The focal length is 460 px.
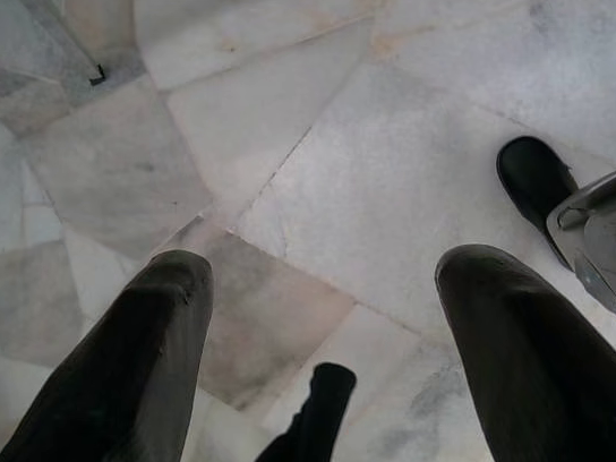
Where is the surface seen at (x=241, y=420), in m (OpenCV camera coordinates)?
(-0.116, 0.333, 0.800)

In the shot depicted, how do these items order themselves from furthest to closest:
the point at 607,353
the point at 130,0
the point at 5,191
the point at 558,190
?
the point at 5,191 → the point at 130,0 → the point at 558,190 → the point at 607,353

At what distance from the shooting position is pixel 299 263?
753mm

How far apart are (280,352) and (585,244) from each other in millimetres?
502

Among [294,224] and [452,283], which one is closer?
[452,283]

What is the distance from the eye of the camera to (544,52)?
0.59m

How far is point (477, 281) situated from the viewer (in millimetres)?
88

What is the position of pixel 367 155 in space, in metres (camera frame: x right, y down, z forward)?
(0.086, -0.108, 0.677)

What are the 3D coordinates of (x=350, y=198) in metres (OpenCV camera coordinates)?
(0.063, -0.047, 0.698)

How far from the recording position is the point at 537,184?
0.58 m

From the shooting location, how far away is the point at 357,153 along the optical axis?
68.0cm

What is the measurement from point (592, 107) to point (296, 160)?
0.40 metres

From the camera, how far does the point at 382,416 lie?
2.570 feet

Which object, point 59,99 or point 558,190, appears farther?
point 59,99

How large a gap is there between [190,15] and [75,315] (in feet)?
1.95

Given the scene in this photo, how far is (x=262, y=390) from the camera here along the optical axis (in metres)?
0.79

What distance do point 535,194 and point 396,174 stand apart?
182 mm

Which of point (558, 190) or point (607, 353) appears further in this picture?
point (558, 190)

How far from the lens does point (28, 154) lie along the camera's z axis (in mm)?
842

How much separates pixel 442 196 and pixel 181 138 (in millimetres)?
418

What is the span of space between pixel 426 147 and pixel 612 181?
25.8 cm

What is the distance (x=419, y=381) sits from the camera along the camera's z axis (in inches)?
29.10

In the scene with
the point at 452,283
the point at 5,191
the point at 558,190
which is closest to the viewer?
the point at 452,283
